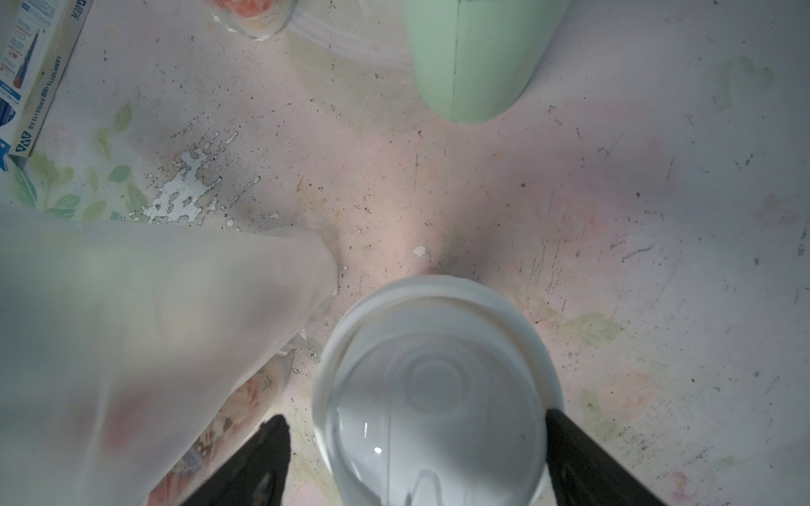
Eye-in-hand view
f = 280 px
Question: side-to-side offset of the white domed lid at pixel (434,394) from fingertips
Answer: Right: 0.7 centimeters.

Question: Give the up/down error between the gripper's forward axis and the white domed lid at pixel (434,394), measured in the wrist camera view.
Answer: Up: 1.6 centimeters.

